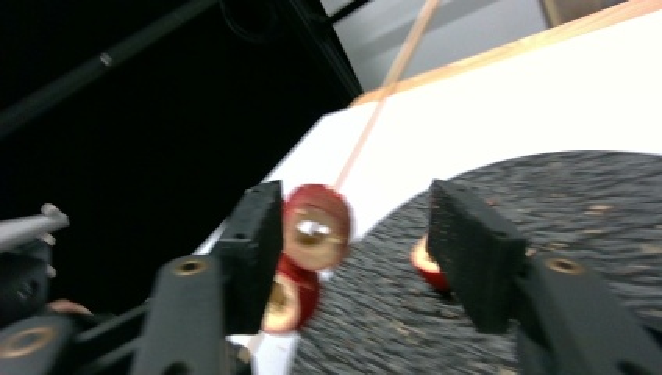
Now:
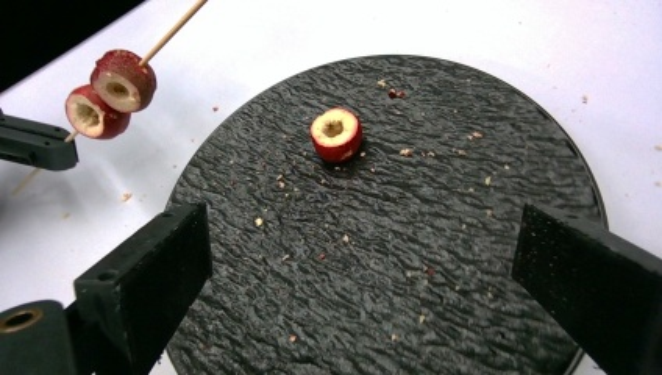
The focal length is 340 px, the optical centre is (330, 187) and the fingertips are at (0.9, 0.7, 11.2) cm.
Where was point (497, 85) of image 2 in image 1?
[587, 156]
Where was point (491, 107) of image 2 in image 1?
[597, 176]
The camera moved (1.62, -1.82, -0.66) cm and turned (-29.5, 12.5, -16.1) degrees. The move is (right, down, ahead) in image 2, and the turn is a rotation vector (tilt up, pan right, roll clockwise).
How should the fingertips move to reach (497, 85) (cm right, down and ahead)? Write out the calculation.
Same point in image 1: (587, 156)
Lens distortion: small
Without the rotation = (587, 156) rotated by (29.5, -12.5, 16.1) degrees = (532, 43)
Parallax in y = 43 − 85 = -42 px
Pixels from centre = 43 − 187 = -144 px
Depth = (focal length × move down − pixels from centre × move ahead) ÷ parallax = (340 × (-1.82) − (-144) × (-0.66)) ÷ (-42) = (-618.8 − 95.04) ÷ (-42) = -713.84 ÷ (-42) = 17.0 cm
Right of the camera = (x − centre x) × depth ÷ focal length = (497 − 330) × 17.0 ÷ 340 = 8.3 cm
Down from the camera = (y − centre y) × depth ÷ focal length = (85 − 187) × 17.0 ÷ 340 = -5.1 cm
Offset = (right, down, depth) − fingertips = (8.3, -5.1, 17.0) − (0.9, 0.7, 11.2) = (7.4, -5.8, 5.8) cm
Between the fingers? no
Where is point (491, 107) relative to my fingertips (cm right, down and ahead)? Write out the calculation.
Same point in image 1: (597, 176)
Lens distortion: small
Without the rotation = (597, 176) rotated by (29.5, -12.5, 16.1) degrees = (529, 66)
Parallax in y = 66 − 107 = -41 px
Pixels from centre = 66 − 187 = -121 px
Depth = (focal length × move down − pixels from centre × move ahead) ÷ parallax = (340 × (-1.82) − (-121) × (-0.66)) ÷ (-41) = (-618.8 − 79.86) ÷ (-41) = -698.66 ÷ (-41) = 17.0 cm
Right of the camera = (x − centre x) × depth ÷ focal length = (491 − 330) × 17.0 ÷ 340 = 8.1 cm
Down from the camera = (y − centre y) × depth ÷ focal length = (107 − 187) × 17.0 ÷ 340 = -4.0 cm
Offset = (right, down, depth) − fingertips = (8.1, -4.0, 17.0) − (0.9, 0.7, 11.2) = (7.2, -4.7, 5.8) cm
Between the fingers? no
